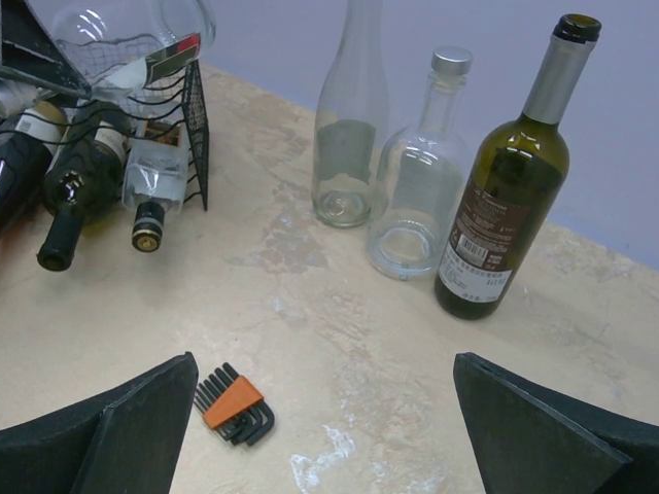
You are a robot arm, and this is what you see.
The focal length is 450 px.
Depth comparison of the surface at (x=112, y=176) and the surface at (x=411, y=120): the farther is the surface at (x=411, y=120).
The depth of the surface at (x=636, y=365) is 45 cm.
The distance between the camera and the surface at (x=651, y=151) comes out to 50 cm.
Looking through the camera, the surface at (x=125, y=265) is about 51 cm away.
